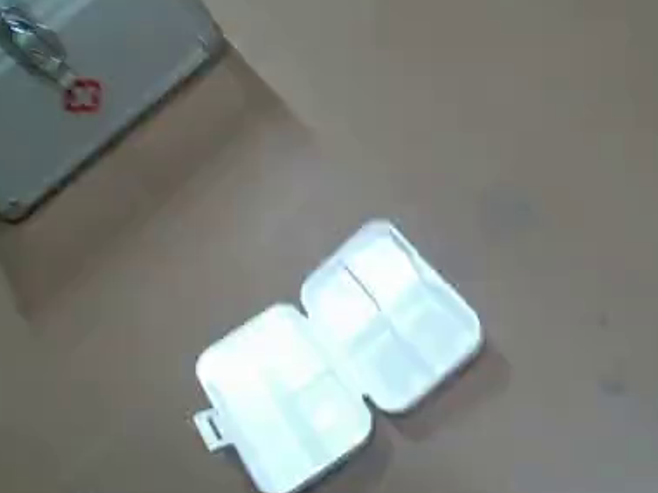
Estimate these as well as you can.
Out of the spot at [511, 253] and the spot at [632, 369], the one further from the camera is the spot at [511, 253].
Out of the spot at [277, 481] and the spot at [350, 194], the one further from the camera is the spot at [350, 194].
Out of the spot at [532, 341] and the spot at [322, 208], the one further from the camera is the spot at [322, 208].
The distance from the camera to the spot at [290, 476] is 36.0 cm.
